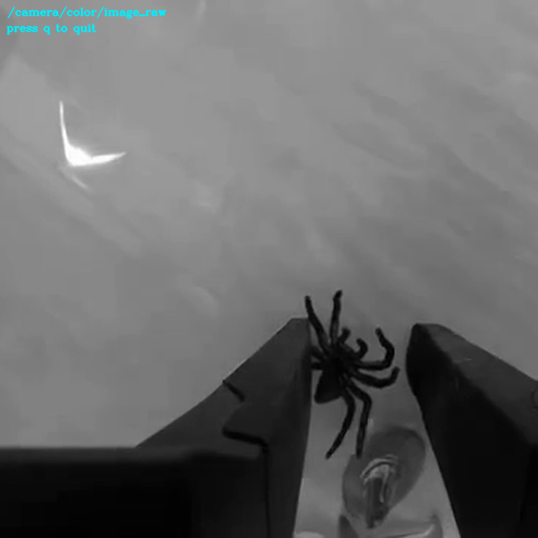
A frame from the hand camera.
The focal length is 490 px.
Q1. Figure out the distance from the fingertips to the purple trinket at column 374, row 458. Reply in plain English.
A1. I'd put it at 2.3 cm.

